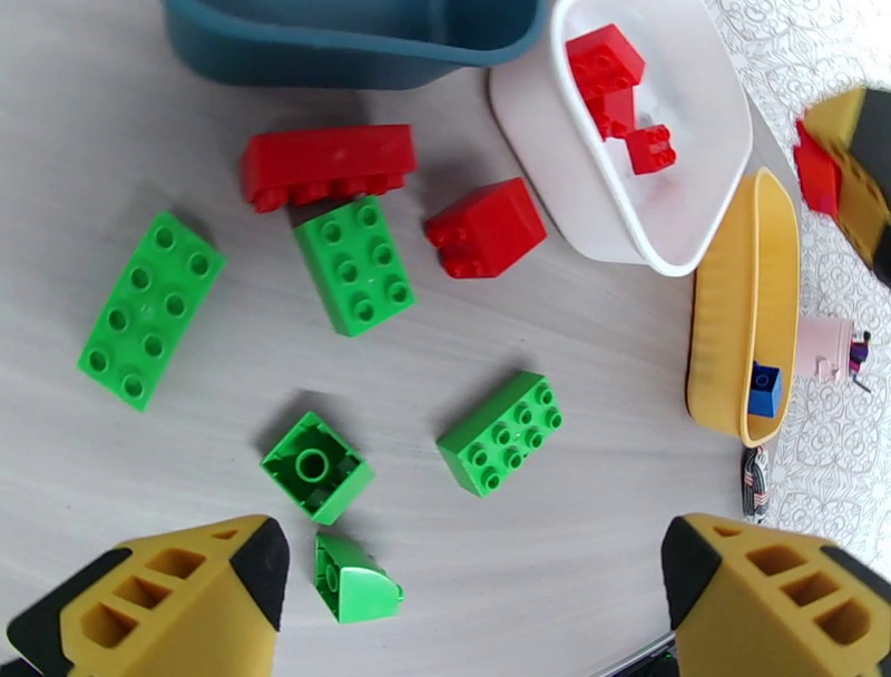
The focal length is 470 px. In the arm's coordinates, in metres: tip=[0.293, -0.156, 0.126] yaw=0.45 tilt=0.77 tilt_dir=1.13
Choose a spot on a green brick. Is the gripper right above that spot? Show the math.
Green brick: at (172, 271)
Going straight down, the gripper lands at: (301, 442)
Error right in the picture ≈ -0.051 m
Error up in the picture ≈ 0.066 m
Picture right, in the arm's axes = (cos(yaw), sin(yaw)) = (cos(0.45), sin(0.45)) = (0.900, 0.435)
Picture up, in the arm's axes = (-sin(yaw), cos(yaw)) = (-0.435, 0.900)
Move = error right · picture right + error up · picture up = -0.051 · (0.900, 0.435) + 0.066 · (-0.435, 0.900) = (-0.075, 0.037) m
Target = tip + move = (0.293, -0.156) + (-0.075, 0.037) = (0.218, -0.119) m
Length of the move = √((-0.075)² + 0.037²) = 0.084 m
Lined up (within 0.02 m)? 0.084 ≥ 0.02, so no
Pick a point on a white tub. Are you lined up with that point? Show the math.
White tub: at (657, 219)
Going straight down, the gripper lands at: (301, 442)
Error right in the picture ≈ 0.220 m
Error up in the picture ≈ 0.113 m
Picture right, in the arm's axes = (cos(yaw), sin(yaw)) = (cos(0.45), sin(0.45)) = (0.900, 0.435)
Picture up, in the arm's axes = (-sin(yaw), cos(yaw)) = (-0.435, 0.900)
Move = error right · picture right + error up · picture up = 0.220 · (0.900, 0.435) + 0.113 · (-0.435, 0.900) = (0.149, 0.197) m
Target = tip + move = (0.293, -0.156) + (0.149, 0.197) = (0.442, 0.041) m
Length of the move = √(0.149² + 0.197²) = 0.247 m
Lined up (within 0.02 m)? 0.247 ≥ 0.02, so no
